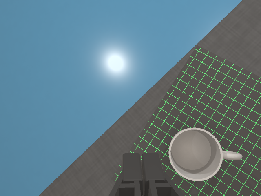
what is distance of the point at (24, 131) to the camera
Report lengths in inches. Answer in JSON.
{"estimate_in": 59.4}
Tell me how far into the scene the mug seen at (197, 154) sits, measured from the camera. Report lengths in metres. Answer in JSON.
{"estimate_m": 0.394}
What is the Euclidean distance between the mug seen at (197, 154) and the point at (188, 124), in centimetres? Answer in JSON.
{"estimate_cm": 5.9}
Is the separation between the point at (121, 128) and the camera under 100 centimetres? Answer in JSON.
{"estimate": true}
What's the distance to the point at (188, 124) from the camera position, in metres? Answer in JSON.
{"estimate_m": 0.410}
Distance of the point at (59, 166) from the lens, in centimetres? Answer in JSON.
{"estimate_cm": 141.4}
